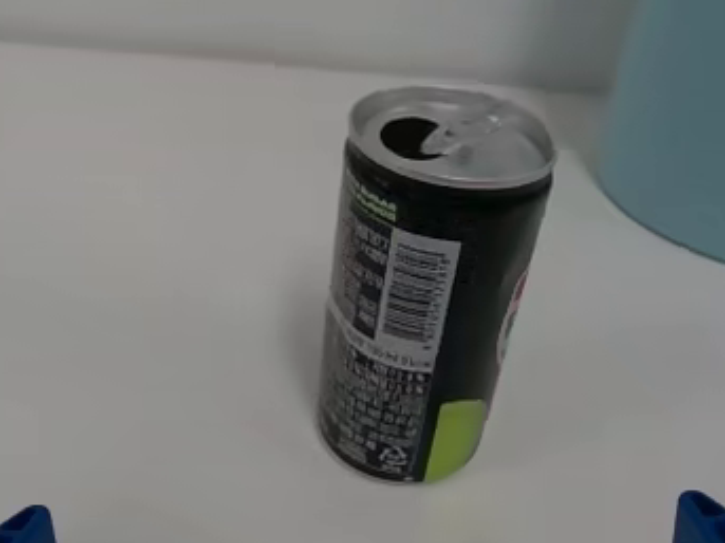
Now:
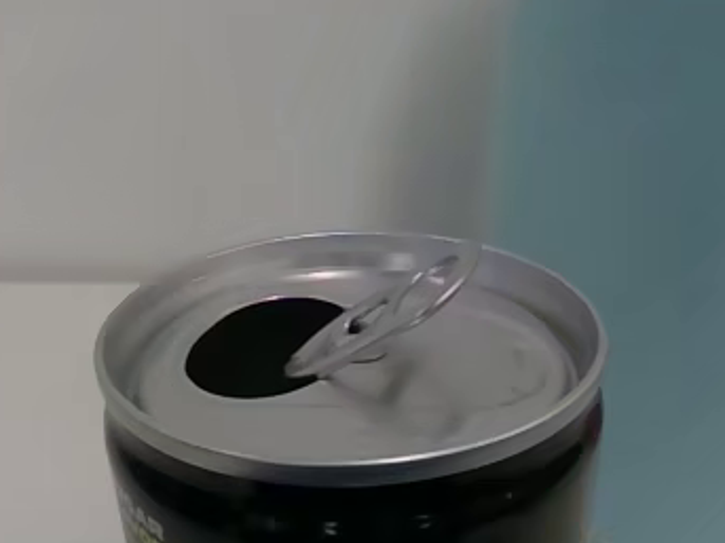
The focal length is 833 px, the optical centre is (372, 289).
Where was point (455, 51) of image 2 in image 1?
out of view
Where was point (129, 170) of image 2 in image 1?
out of view
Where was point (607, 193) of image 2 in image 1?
out of view
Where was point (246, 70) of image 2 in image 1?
out of view
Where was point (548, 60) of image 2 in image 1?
out of view
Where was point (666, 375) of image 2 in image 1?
out of view
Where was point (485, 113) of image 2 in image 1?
out of view
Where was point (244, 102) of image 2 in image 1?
out of view
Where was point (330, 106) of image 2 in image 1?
out of view
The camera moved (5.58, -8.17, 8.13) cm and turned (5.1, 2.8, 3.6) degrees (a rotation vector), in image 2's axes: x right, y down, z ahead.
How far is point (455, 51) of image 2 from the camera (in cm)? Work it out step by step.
Match in image 1: out of view, so can't triangulate
Depth ≈ 37.2 cm
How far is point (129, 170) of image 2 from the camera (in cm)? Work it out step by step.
Match in image 1: out of view, so can't triangulate
Depth ≈ 39.0 cm
